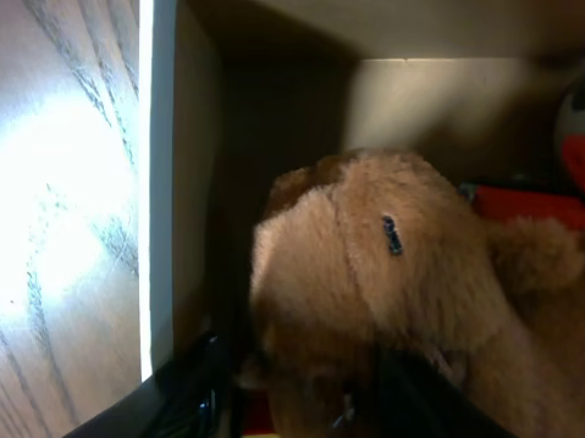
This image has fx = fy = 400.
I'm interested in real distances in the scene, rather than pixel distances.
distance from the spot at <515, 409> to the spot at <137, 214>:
15.1 centimetres
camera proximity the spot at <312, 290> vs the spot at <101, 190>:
the spot at <312, 290>
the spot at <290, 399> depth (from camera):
8.3 centimetres
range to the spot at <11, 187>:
16.6 centimetres
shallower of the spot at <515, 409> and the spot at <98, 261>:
the spot at <515, 409>
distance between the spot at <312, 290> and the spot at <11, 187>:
14.9 centimetres
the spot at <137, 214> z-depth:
17.1 centimetres
